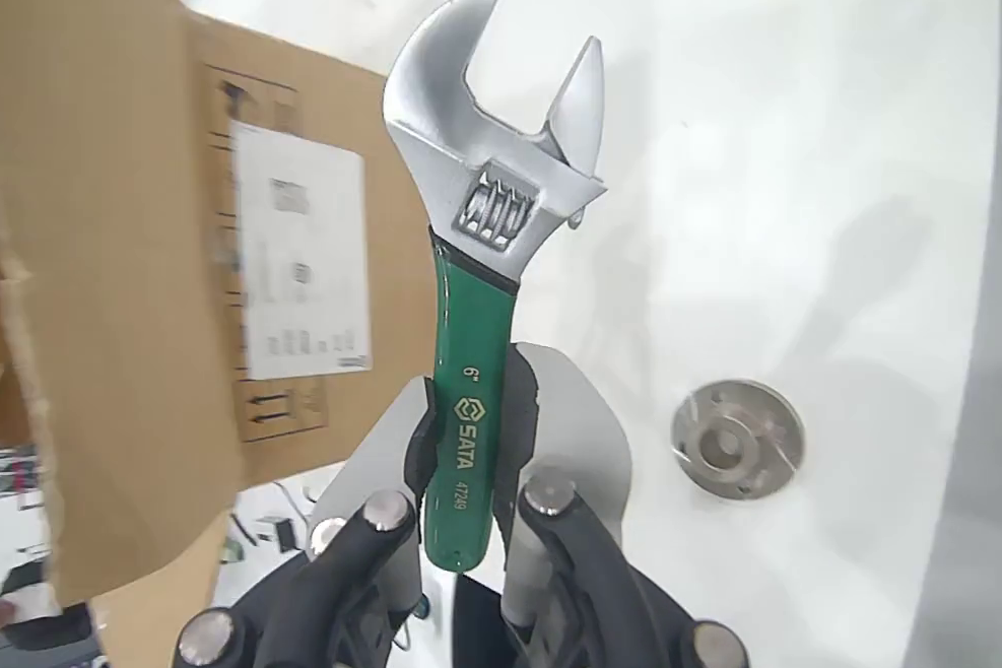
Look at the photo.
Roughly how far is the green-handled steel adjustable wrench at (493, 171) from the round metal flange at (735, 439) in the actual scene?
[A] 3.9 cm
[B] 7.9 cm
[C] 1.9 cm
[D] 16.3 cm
D
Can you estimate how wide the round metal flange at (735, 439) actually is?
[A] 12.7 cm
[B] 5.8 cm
B
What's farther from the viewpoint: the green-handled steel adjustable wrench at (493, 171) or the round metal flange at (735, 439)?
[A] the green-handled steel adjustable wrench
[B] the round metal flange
B
